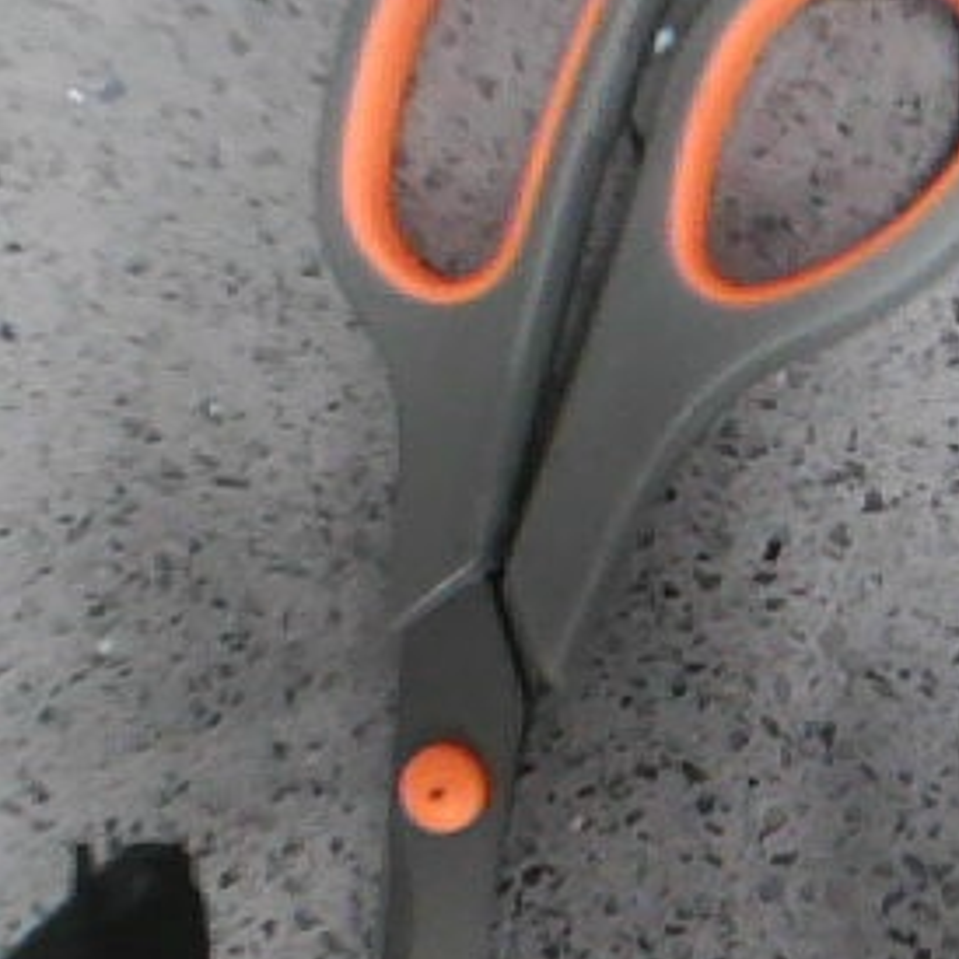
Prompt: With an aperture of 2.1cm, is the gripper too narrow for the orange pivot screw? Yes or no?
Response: No

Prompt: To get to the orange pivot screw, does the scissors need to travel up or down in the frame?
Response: down

